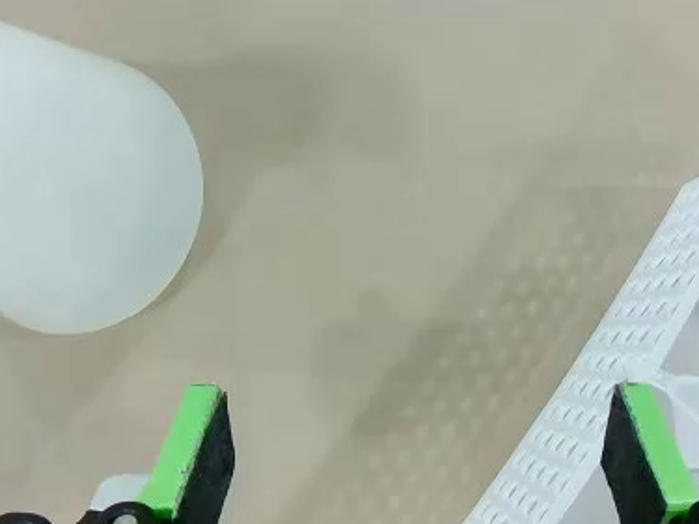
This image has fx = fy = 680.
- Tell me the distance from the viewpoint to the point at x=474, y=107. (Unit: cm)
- I'd say 27.4 centimetres.
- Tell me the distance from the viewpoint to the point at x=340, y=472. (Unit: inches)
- Somewhere near 10.2 inches.
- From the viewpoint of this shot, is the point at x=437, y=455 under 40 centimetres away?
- Yep.
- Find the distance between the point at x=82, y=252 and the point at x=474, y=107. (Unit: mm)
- Roughly 168 millimetres.
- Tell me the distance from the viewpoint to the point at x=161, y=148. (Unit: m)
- Around 0.220 metres.
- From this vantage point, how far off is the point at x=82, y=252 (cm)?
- It's roughly 18.5 centimetres from the lens.
